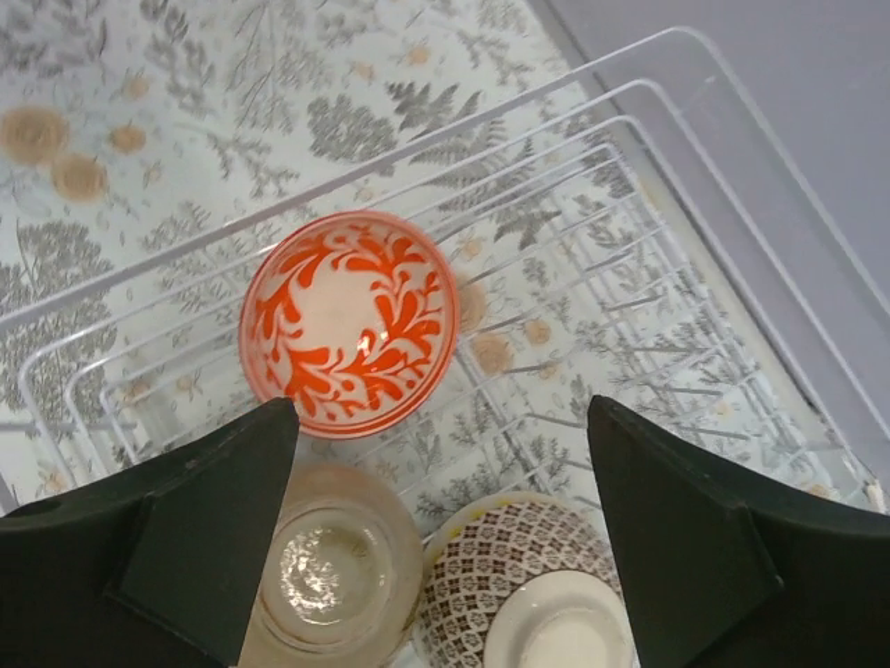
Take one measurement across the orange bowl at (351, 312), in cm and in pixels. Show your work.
Physical size ~ 10.9 cm
Opposite edges: (267, 259), (434, 386)
Size in pixels = sqrt((434 - 267)**2 + (386 - 259)**2) = 210 px
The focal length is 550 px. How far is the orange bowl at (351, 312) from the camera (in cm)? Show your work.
Distance from the camera = focal length * physical size / size in pixels = 550 * 10.9 / 210 = 28.5 cm
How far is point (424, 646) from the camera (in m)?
0.282
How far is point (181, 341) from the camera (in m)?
0.328
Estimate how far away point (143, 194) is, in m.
0.343
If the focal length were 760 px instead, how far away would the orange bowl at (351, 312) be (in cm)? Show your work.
Distance from the camera = focal length * physical size / size in pixels = 760 * 10.9 / 210 = 39.4 cm
